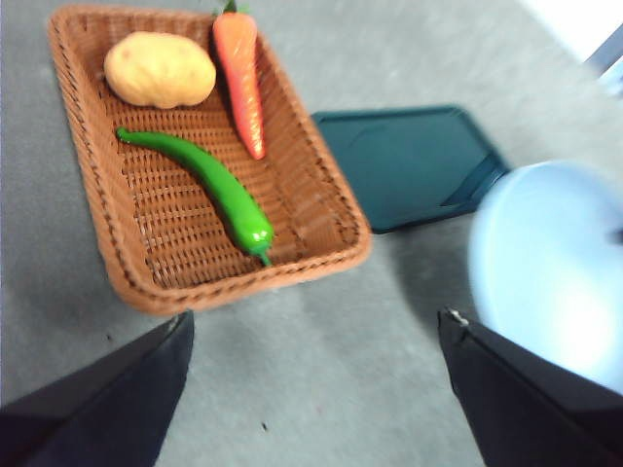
Q: The potato located at (158, 68), left or right of the fingertips, and how much?
A) 133 millimetres to the left
B) 133 millimetres to the right
A: A
Q: What's the left-right and up-down distance between where the gripper is pointing and the carrot located at (241, 82)?
A) 71 millimetres to the left / 60 millimetres up
B) 71 millimetres to the right / 60 millimetres down
C) 71 millimetres to the right / 60 millimetres up
D) 71 millimetres to the left / 60 millimetres down
A: A
Q: Along the approach vector, what's the offset from the TCP to the basket located at (108, 224)?
A) 107 millimetres
B) 154 millimetres
A: B
Q: The gripper needs to line up with the basket located at (108, 224); what side-to-side move does that take?
A) 134 millimetres to the left
B) 134 millimetres to the right
A: A
Q: What side-to-side motion aligns the claw with the pepper located at (209, 181)?
A) 89 millimetres to the left
B) 89 millimetres to the right
A: A
Q: How much reach is still needed along the approach axis to get level with the carrot located at (241, 82)?
A) 148 millimetres
B) 318 millimetres
C) 68 millimetres
D) 687 millimetres
A: B
Q: Camera-to-pepper located at (209, 181) range?
A) 611 millimetres
B) 1036 millimetres
C) 1759 millimetres
D) 360 millimetres
A: D
Q: how much further forward from fingertips to the potato located at (158, 68)
A) 121 millimetres
B) 80 millimetres
C) 278 millimetres
D) 183 millimetres
A: C
